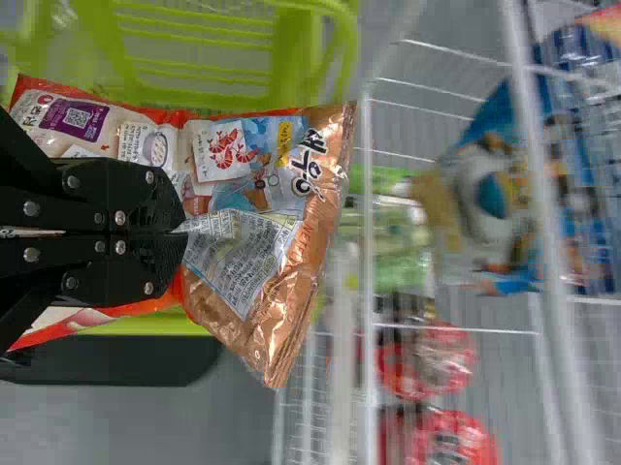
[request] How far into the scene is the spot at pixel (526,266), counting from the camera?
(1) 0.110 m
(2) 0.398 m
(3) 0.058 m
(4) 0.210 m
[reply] 2
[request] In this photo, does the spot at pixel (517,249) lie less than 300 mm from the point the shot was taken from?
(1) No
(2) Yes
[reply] 1
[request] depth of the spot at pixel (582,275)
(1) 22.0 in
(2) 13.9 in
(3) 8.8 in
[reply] 2
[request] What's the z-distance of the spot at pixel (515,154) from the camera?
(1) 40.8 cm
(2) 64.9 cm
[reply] 1
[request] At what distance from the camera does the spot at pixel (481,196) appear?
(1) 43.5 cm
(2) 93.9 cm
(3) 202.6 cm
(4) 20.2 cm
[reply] 1
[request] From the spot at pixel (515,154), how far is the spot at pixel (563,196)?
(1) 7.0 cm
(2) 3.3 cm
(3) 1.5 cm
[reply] 1
